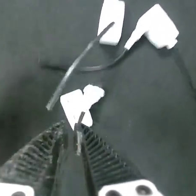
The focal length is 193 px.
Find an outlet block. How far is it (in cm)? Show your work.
Pixel: (111, 16)
Opposite edges: (99, 20), (123, 24)
Span in pixels = √((123 - 99)² + (24 - 20)²) = 24 px
Physical span ≈ 3.1 cm
Distance from the camera = focal length × physical span / span in pixels = 193 × 3.1 / 24 = 24.9 cm
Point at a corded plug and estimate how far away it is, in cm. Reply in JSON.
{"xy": [158, 31], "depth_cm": 23.7}
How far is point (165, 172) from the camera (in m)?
0.279
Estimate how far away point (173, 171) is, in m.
0.279
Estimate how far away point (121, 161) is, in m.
0.093
